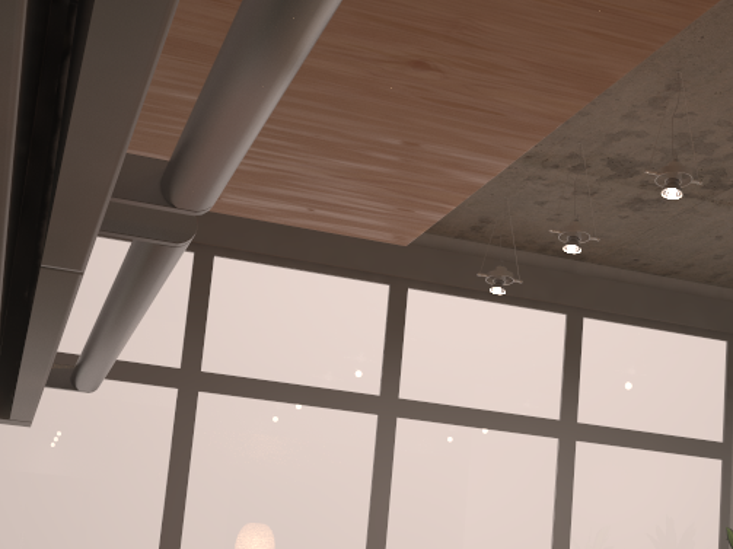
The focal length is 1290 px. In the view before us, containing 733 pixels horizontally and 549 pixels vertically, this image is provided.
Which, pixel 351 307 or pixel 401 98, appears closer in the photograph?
pixel 401 98

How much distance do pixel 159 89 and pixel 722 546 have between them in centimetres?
487

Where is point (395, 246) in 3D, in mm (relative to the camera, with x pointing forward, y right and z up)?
(6763, 155, 142)

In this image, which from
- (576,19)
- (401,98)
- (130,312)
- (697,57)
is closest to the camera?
(130,312)

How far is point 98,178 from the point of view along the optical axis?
0.43 m

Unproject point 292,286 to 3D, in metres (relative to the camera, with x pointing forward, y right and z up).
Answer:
(6.60, -0.37, -0.06)

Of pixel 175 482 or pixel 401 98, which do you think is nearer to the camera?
pixel 401 98

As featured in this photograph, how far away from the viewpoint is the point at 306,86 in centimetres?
314

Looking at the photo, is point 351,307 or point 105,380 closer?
point 105,380

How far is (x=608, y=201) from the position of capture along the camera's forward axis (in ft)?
20.0

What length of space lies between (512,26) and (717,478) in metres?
4.92

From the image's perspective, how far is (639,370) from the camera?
7.06 meters

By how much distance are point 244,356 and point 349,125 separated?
3238 millimetres

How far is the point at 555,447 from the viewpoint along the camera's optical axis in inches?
268

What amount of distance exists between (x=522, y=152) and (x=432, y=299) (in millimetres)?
3420

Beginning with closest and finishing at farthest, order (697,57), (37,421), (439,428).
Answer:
(697,57), (37,421), (439,428)

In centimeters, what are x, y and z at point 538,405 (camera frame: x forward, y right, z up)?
(684, 92, -70)

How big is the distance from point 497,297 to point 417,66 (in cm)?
403

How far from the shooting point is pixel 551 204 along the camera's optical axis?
622cm

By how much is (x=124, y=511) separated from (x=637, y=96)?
3.08 metres

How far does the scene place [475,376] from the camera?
6.77 metres

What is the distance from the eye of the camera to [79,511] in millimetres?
6063

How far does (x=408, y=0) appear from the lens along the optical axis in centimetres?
266
